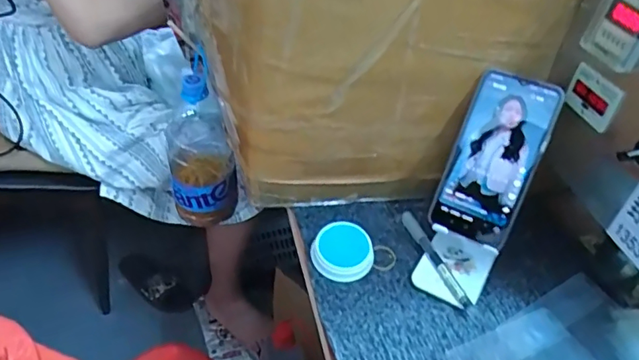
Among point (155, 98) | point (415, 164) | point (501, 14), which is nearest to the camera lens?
point (501, 14)

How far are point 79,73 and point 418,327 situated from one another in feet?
2.483

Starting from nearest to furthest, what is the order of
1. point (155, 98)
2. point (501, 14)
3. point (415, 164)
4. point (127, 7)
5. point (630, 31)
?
point (630, 31) < point (501, 14) < point (415, 164) < point (127, 7) < point (155, 98)

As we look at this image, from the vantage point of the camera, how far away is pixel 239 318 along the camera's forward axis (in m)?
1.193

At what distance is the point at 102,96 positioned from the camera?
93.0 cm

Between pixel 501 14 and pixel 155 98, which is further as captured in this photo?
pixel 155 98

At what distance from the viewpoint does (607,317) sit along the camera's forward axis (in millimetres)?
508

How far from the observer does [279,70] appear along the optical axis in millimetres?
494

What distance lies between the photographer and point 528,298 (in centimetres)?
52.4

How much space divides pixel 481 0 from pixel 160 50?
839 mm

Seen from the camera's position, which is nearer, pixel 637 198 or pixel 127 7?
pixel 637 198

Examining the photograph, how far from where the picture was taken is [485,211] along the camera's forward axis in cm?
50.1

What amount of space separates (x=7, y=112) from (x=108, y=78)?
184mm

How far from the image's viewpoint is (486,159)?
0.494 m

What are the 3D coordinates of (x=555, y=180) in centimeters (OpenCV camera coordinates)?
(30.7, 0.0, 66.8)

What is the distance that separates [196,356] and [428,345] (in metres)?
0.700

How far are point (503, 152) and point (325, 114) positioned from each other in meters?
0.174

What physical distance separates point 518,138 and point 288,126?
0.222 m

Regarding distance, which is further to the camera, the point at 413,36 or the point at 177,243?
the point at 177,243

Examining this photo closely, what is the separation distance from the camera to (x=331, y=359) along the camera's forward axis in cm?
45.3

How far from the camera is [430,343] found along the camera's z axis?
475 mm

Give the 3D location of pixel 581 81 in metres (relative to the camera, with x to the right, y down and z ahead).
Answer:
(0.243, -0.091, 0.478)

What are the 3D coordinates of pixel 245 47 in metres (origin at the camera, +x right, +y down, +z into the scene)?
(-0.073, -0.130, 0.506)
